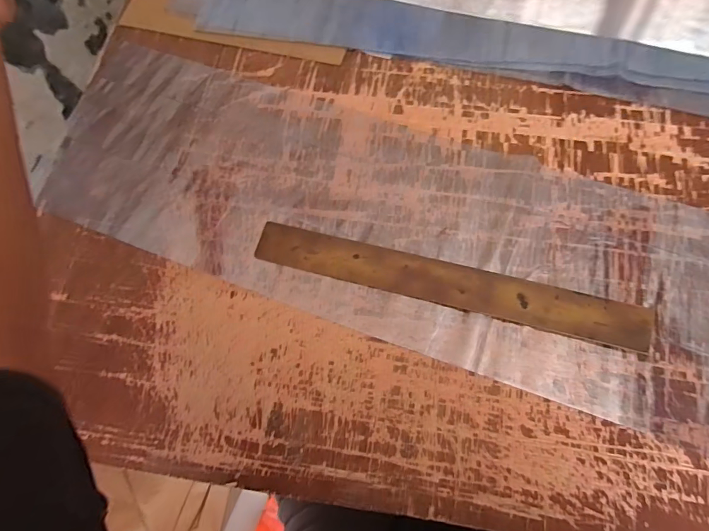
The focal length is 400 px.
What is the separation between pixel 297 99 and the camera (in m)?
0.552

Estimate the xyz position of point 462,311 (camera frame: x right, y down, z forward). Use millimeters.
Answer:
(122, 51, 431)

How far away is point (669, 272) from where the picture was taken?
0.409 meters

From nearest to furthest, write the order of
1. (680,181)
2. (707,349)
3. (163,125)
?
1. (707,349)
2. (680,181)
3. (163,125)

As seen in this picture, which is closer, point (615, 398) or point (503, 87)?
point (615, 398)

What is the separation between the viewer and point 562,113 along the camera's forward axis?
491 millimetres

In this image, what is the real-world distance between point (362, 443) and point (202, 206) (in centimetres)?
34.0

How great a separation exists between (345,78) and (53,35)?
30.68 inches

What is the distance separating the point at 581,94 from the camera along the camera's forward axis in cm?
49.5

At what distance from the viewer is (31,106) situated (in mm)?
908

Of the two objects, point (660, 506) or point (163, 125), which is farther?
point (163, 125)

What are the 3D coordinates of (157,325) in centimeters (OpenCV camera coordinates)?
(-22.0, 6.9, 47.8)

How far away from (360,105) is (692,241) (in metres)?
0.439

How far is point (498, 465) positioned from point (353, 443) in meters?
0.148

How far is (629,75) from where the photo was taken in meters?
0.480

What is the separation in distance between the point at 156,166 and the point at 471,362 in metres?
0.468

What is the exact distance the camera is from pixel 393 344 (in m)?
0.433

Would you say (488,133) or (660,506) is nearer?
(660,506)

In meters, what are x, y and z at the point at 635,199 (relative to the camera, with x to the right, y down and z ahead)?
(0.336, -0.079, 0.441)

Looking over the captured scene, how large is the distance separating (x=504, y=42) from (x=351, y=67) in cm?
21.1

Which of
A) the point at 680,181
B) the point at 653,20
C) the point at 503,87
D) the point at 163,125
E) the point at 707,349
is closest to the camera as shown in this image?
the point at 653,20

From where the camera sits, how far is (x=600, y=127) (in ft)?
1.566

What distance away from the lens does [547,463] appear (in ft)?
1.235
